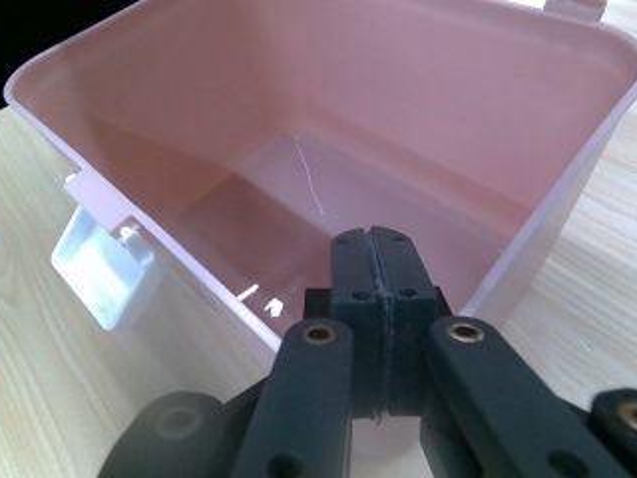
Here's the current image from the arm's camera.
Q1. please estimate depth for the spot at pixel (x=432, y=184)
1. 27 centimeters
2. 124 centimeters
3. 58 centimeters
4. 13 centimeters
A1. 1.

Q2. how much further is the spot at pixel (x=196, y=204) than the spot at pixel (x=98, y=228) from the cam
1. 15 centimeters
2. 4 centimeters
3. 8 centimeters
A2. 1.

Q3. Is the spot at pixel (x=82, y=226) farther from the camera than the spot at pixel (x=498, y=265), or is it the other way around?
1. the spot at pixel (x=82, y=226)
2. the spot at pixel (x=498, y=265)
A3. 1.

Q4. Not the pixel distance, the real one: how far is the spot at pixel (x=432, y=184) from the spot at pixel (x=82, y=226)?
1. 10 centimeters
2. 20 centimeters
A4. 2.

Q5. Checking: how far is the spot at pixel (x=351, y=160) from my camera right now?
1. 21 centimeters
2. 30 centimeters
3. 15 centimeters
4. 44 centimeters
A5. 2.

Q6. Tell me the distance from the camera to the spot at pixel (x=210, y=86).
1. 27 centimeters
2. 18 centimeters
A6. 1.

